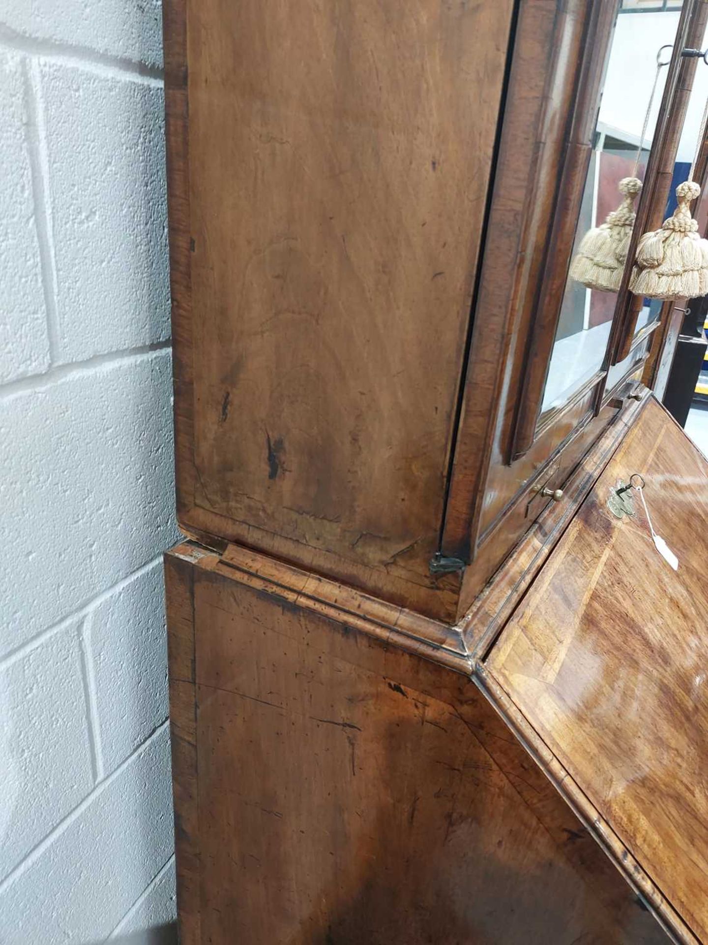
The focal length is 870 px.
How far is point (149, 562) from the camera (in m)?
0.80
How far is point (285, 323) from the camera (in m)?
0.64
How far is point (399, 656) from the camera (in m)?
0.65
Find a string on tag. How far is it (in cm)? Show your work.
Location: (656, 537)
Edges: (634, 486), (674, 570)
Size in the image = sqrt((674 - 634)^2 + (570 - 486)^2) = 93 px
Real size: about 10.0 cm
Depth = focal length * real size / size in the image = 870 * 10.0 / 93 = 93.5 cm
